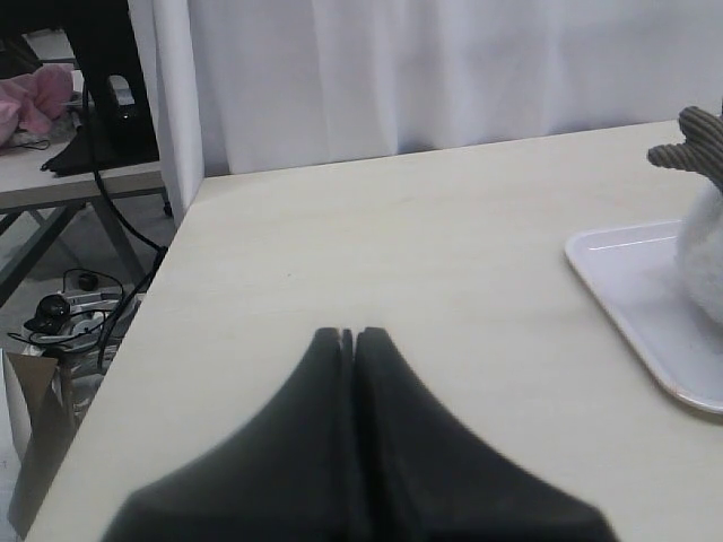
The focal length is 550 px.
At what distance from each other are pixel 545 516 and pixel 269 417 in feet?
0.128

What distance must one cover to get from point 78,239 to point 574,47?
1.823m

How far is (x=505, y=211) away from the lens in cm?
55.2

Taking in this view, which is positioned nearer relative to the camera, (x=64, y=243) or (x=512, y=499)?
(x=512, y=499)

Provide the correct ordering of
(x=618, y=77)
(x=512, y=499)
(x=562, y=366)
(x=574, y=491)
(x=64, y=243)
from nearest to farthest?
(x=512, y=499)
(x=574, y=491)
(x=562, y=366)
(x=618, y=77)
(x=64, y=243)

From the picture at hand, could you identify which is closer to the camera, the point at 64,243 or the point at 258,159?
the point at 258,159

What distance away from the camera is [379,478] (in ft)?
0.232

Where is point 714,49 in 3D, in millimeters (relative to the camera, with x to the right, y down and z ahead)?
(408, -226, 645)

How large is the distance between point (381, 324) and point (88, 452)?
219 mm

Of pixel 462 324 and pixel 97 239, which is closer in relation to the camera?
pixel 462 324

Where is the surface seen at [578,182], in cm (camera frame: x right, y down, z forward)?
(22.9, -6.6, 58.3)

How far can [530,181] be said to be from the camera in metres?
0.599

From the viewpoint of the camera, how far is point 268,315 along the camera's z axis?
46.3cm

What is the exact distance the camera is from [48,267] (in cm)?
189.7

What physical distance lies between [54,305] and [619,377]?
1.690m

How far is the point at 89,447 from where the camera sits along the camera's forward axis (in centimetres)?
37.2

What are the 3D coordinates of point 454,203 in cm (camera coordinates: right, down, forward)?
(9.9, -4.4, 57.8)

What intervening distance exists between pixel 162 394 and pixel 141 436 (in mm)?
36

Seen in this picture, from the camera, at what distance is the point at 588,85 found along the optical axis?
2.185 feet

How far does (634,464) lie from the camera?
31.0cm

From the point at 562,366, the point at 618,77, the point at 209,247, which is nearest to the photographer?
the point at 562,366

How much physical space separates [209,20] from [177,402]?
1.368 feet

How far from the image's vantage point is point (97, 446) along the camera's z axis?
0.371 meters
